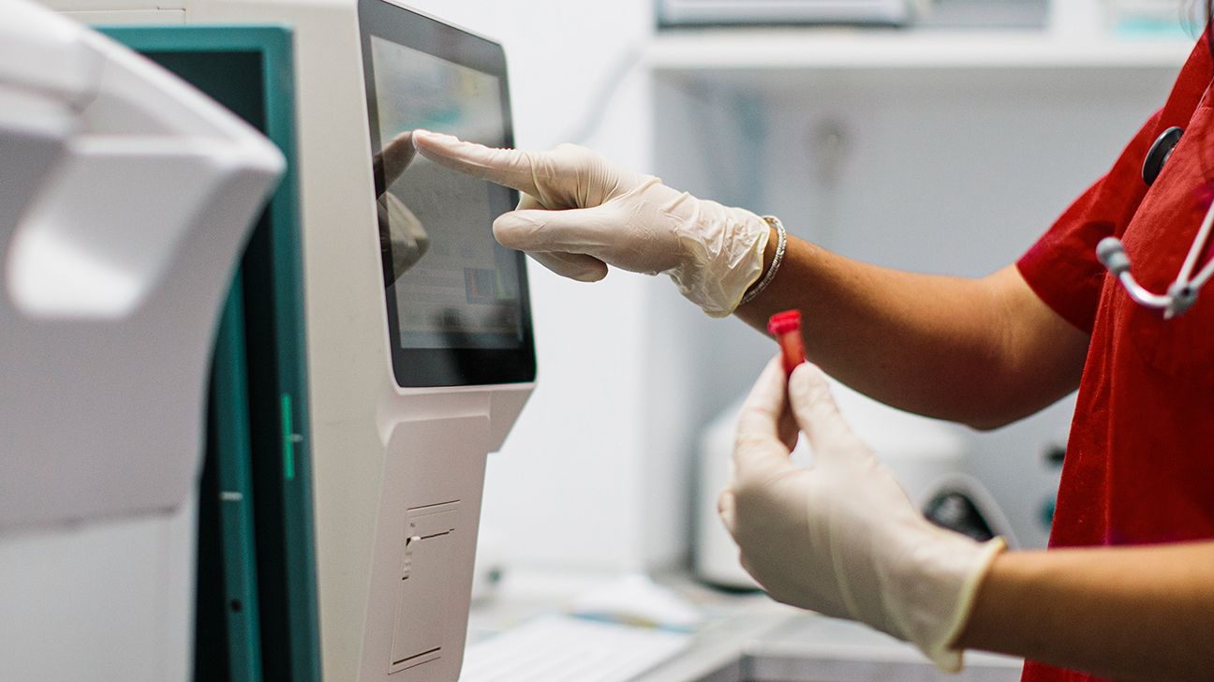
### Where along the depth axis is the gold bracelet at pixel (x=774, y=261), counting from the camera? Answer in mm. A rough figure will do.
around 1199mm

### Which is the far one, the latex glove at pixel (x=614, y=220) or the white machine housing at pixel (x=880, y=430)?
the white machine housing

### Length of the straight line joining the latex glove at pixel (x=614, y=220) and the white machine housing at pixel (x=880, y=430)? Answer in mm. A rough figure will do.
around 695mm

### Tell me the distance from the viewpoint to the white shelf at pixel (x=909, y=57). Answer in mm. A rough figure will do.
around 1715mm

